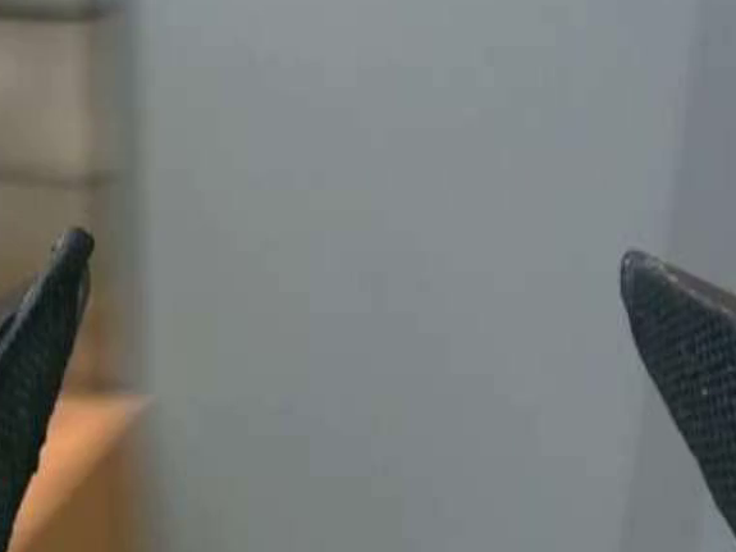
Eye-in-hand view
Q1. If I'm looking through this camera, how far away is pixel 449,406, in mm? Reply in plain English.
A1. From where the picture was taken, pixel 449,406 is about 592mm away.

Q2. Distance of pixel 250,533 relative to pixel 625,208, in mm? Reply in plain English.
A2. Measured point to point, pixel 625,208 and pixel 250,533 are 431mm apart.

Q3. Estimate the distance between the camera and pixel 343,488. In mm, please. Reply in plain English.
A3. The camera's distance to pixel 343,488 comes out to 621mm.

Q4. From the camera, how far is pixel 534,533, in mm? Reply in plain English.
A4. The camera sees pixel 534,533 at a depth of 602mm.

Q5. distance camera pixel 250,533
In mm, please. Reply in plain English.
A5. Relative to the camera, pixel 250,533 sits at a depth of 644mm.

